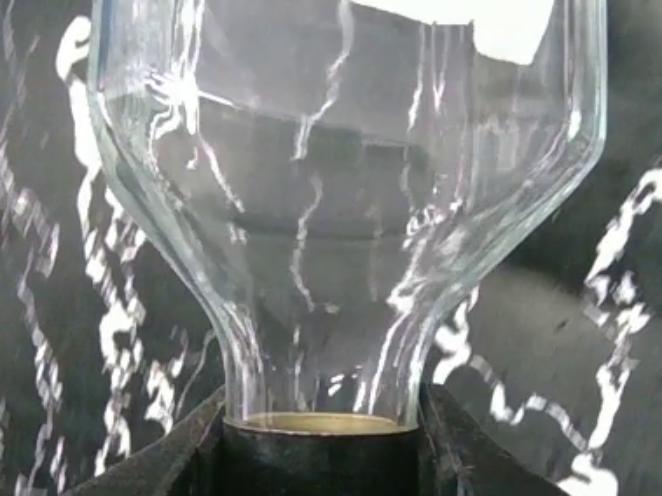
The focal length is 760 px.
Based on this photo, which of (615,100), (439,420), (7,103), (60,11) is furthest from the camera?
(7,103)

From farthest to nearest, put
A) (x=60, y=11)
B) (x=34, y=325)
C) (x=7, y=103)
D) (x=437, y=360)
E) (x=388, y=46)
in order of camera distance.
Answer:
(x=34, y=325) > (x=7, y=103) > (x=60, y=11) > (x=437, y=360) > (x=388, y=46)

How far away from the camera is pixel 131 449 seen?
310 mm

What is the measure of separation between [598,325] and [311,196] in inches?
5.76

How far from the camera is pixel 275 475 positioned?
0.103 m

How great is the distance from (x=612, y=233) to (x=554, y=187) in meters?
0.115

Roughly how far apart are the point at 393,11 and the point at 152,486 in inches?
2.46

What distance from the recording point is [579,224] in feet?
0.686

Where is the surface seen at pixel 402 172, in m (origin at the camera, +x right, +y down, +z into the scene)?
(0.009, -0.009, 0.093)

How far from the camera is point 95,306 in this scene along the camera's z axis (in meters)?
0.298

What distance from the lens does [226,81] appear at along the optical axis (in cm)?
9.3

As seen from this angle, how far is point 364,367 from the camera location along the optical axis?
11.0cm

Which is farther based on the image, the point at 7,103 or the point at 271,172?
the point at 7,103

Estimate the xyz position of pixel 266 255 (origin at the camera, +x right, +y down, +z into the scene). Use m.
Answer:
(-0.008, 0.001, 0.099)

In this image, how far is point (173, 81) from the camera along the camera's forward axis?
9.5 centimetres

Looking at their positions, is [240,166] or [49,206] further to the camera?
[49,206]

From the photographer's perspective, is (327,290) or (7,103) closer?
(327,290)

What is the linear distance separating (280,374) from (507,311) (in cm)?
13.1

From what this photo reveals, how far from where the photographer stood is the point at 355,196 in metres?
0.094

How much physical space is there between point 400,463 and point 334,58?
56 millimetres

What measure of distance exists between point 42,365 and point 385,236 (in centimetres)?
26.3

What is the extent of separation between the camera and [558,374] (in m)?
0.222

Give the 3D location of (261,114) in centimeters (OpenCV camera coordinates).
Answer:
(-0.8, -1.6, 9.2)
